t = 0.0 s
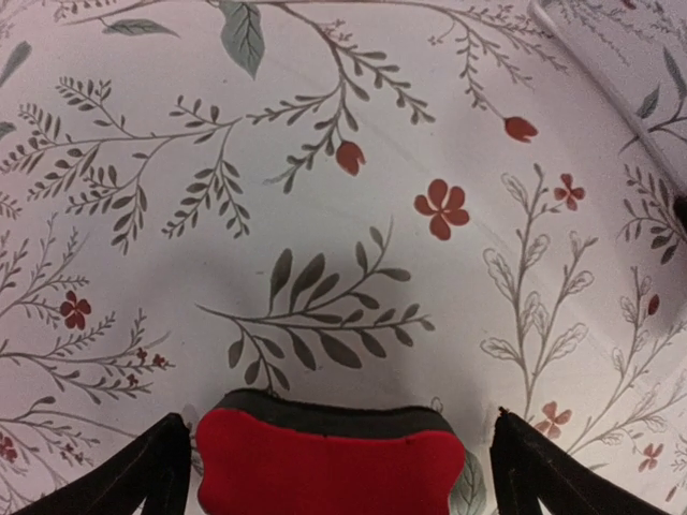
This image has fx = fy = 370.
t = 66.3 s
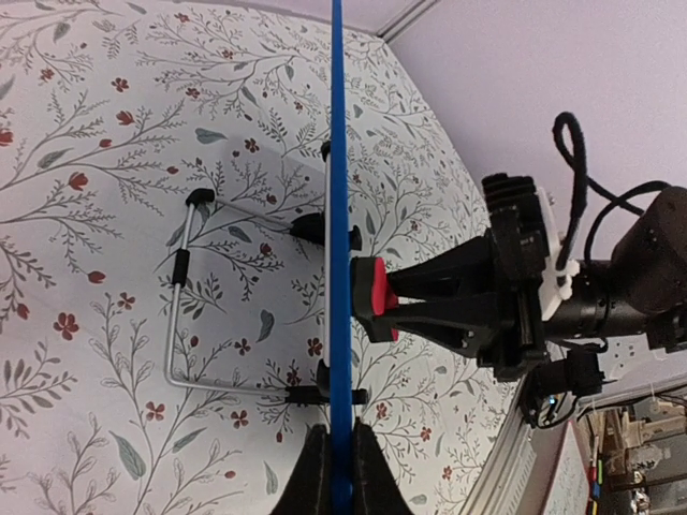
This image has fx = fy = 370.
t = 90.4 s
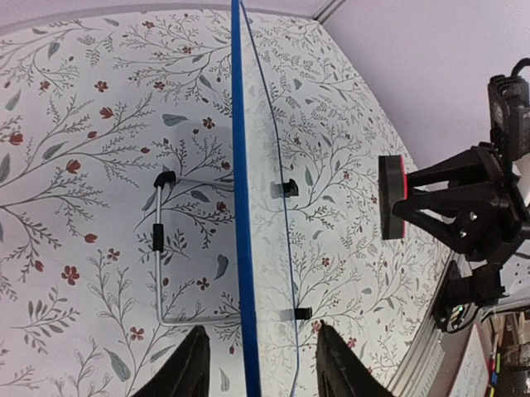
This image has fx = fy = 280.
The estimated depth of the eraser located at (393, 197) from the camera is 19.1 cm.
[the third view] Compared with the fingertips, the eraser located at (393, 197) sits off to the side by 9.5 cm right.
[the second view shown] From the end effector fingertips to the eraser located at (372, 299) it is 13.2 cm.
